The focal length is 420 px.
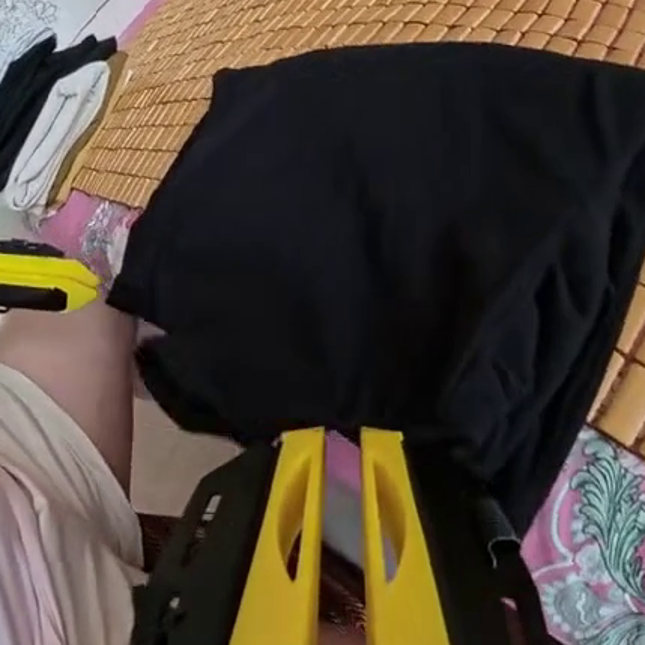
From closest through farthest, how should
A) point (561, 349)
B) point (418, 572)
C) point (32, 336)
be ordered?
1. point (418, 572)
2. point (561, 349)
3. point (32, 336)

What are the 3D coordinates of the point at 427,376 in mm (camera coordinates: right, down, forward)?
(54, 26, 209)

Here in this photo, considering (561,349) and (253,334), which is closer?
(561,349)

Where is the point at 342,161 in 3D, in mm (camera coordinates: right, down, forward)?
(13, -113, 290)

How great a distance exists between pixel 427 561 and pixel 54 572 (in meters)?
0.241

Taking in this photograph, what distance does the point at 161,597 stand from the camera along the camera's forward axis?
2.43 inches

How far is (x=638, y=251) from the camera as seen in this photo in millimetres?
177

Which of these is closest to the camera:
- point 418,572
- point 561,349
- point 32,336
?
point 418,572

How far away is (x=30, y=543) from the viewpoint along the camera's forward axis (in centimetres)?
19.1

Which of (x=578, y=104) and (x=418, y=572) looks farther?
(x=578, y=104)

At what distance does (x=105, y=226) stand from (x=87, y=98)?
312mm

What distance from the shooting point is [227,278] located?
319 mm

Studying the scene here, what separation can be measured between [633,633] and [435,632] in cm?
17.2

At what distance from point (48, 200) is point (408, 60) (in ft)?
2.089

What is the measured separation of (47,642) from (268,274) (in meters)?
0.273

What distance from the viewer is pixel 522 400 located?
178 millimetres

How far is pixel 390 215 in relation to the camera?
0.253m

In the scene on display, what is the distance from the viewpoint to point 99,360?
16.87 inches

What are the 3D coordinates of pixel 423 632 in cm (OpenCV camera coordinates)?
(1.7, 4.9, 5.4)

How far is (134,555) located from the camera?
318 mm

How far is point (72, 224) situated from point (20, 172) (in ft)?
0.481

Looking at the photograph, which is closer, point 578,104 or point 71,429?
point 578,104

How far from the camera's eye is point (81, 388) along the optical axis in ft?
1.272
